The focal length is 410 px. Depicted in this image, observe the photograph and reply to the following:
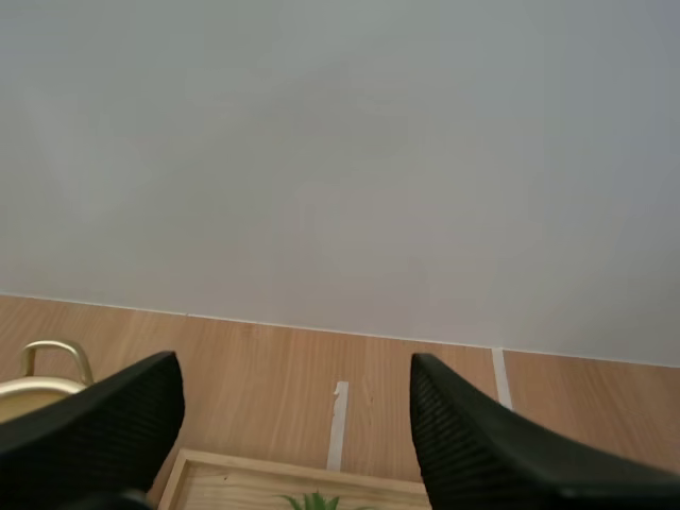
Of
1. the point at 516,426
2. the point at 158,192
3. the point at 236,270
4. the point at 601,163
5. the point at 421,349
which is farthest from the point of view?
the point at 421,349

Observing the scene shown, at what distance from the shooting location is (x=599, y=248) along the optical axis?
0.325 meters

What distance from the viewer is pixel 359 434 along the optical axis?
0.384 m

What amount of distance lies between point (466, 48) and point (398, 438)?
0.325 metres

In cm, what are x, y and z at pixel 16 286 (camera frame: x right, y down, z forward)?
(-36.8, 3.1, 46.0)

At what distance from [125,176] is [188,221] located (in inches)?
2.32

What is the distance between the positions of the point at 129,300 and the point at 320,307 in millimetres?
218

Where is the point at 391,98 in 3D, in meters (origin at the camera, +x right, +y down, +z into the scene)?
(0.030, -0.099, 0.251)

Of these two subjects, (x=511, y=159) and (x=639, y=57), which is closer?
(x=639, y=57)

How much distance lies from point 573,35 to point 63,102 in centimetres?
31.7

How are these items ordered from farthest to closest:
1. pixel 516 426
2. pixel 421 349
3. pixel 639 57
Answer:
pixel 421 349, pixel 639 57, pixel 516 426

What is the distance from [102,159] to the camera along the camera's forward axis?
12.19 inches

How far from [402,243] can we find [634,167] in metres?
0.169

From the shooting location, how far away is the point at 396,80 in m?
0.242

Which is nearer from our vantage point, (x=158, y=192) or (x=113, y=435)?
(x=113, y=435)

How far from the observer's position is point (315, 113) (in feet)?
0.865

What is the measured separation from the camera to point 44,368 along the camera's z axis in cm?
41.8

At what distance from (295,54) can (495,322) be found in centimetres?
31.5

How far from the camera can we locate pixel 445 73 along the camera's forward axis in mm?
236

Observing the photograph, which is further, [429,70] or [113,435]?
[429,70]

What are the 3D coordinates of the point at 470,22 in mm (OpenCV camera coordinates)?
(67, -125, 215)

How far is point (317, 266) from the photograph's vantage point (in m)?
0.379

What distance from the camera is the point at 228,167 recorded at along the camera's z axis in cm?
30.4
